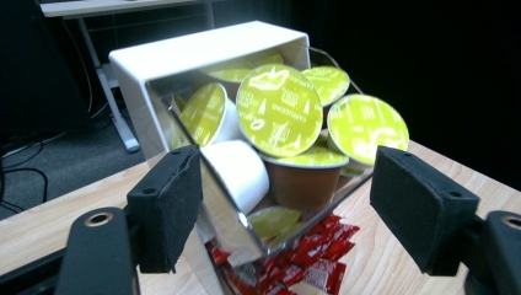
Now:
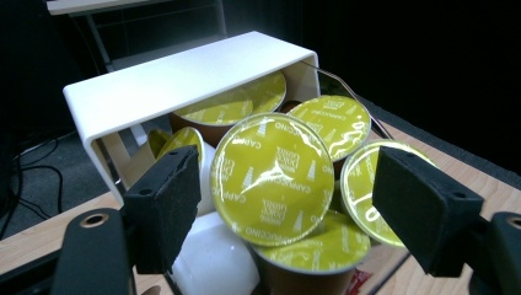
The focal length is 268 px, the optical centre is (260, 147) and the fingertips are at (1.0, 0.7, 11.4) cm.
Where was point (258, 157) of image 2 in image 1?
[269, 94]
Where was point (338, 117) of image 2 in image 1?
[325, 79]
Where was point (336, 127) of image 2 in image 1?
[323, 85]
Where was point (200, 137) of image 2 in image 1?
[223, 87]
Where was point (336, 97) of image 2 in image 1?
[323, 67]
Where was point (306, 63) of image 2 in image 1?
[299, 43]
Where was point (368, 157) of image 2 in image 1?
[347, 104]
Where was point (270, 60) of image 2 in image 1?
[270, 40]
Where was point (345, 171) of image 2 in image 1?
[331, 114]
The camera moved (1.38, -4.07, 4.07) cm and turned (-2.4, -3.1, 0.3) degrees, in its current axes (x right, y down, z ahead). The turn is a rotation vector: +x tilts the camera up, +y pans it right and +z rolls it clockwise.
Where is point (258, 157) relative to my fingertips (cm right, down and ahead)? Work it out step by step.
In image 1: (269, 94)
Lens distortion: small
Without the rotation = (269, 94) rotated by (2.4, 3.1, -0.3) degrees = (283, 82)
Parallax in y = 82 - 157 = -75 px
Pixels from centre = 82 - 147 = -65 px
Depth = (focal length × move down - pixels from centre × move ahead) / parallax = (268 × (-4.07) - (-65) × 4.07) / (-75) = (-1090.76 - (-264.55)) / (-75) = -826.21 / (-75) = 11.0 cm
Right of the camera = (x - centre x) × depth / focal length = (258 - 260) × 11.0 / 268 = -0.1 cm
Down from the camera = (y - centre y) × depth / focal length = (157 - 147) × 11.0 / 268 = 0.4 cm
From the fingertips = (right, down, depth) - fingertips = (-0.1, 0.4, 11.0) - (1.0, 0.7, 11.4) = (-1.1, -0.3, -0.4) cm
Between the fingers? yes
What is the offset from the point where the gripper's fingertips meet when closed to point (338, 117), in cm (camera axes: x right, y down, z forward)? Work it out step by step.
In image 1: (325, 79)
Lens distortion: small
Without the rotation = (325, 79) rotated by (2.4, 3.1, -0.3) degrees = (341, 65)
Parallax in y = 65 - 117 = -52 px
Pixels from centre = 65 - 147 = -82 px
Depth = (focal length × move down - pixels from centre × move ahead) / parallax = (268 × (-4.07) - (-82) × 4.07) / (-52) = (-1090.76 - (-333.74)) / (-52) = -757.02 / (-52) = 14.6 cm
Right of the camera = (x - centre x) × depth / focal length = (338 - 260) × 14.6 / 268 = 4.2 cm
Down from the camera = (y - centre y) × depth / focal length = (117 - 147) × 14.6 / 268 = -1.6 cm
From the fingertips = (right, down, depth) - fingertips = (4.2, -1.6, 14.6) - (1.0, 0.7, 11.4) = (3.2, -2.3, 3.2) cm
Between the fingers? no
